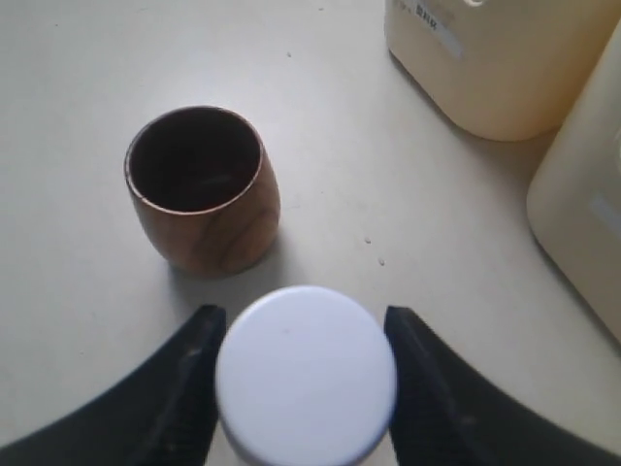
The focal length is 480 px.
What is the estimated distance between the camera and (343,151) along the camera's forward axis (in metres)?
0.331

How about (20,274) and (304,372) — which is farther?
(20,274)

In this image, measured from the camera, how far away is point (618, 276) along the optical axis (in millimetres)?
234

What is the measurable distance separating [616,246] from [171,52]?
1.093 feet

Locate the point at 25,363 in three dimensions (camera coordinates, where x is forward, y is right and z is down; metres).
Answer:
(0.256, -0.151, 0.080)

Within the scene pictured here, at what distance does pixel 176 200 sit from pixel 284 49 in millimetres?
184

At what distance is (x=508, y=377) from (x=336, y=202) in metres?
0.139

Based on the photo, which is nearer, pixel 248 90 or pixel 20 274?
pixel 20 274

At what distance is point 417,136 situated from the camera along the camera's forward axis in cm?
33.8

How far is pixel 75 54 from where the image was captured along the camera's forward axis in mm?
385

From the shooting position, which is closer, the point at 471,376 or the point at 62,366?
the point at 471,376

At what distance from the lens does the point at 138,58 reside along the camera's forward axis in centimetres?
38.3

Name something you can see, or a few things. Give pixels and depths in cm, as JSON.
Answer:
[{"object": "white cap", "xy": [306, 373], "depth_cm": 9.2}]

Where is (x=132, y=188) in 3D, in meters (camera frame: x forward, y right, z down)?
(0.221, -0.081, -0.011)

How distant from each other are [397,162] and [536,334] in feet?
0.442

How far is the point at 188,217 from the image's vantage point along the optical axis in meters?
0.214

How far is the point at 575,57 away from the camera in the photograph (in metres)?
0.254

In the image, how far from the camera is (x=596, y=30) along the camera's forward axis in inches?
9.33
